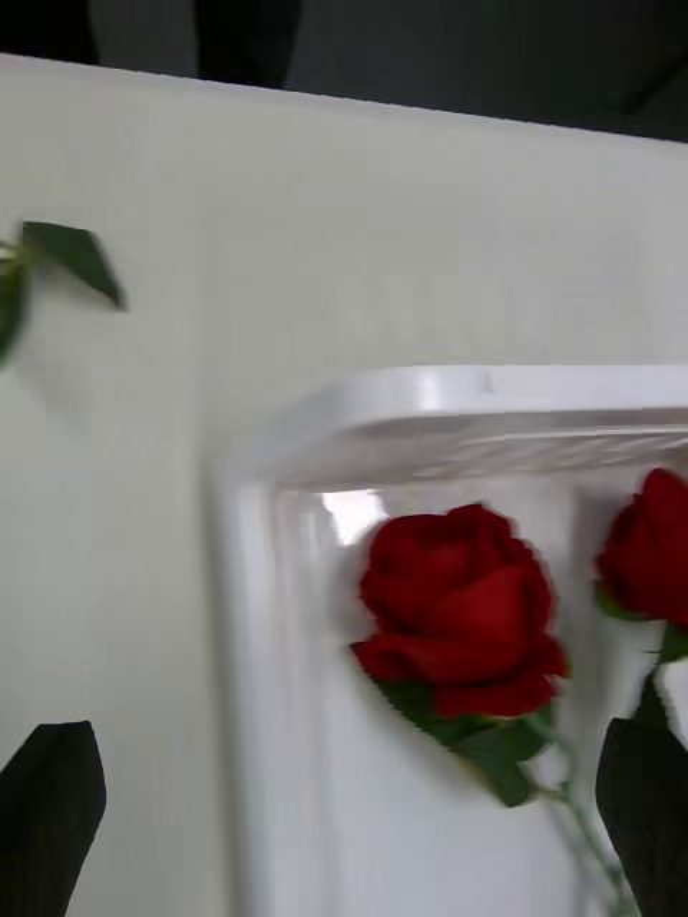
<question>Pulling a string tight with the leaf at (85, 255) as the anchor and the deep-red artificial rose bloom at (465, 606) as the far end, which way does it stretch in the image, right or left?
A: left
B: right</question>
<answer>B: right</answer>
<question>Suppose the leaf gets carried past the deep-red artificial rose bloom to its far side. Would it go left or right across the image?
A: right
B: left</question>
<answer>A: right</answer>
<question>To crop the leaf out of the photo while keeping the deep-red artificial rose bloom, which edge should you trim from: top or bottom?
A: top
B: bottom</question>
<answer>A: top</answer>
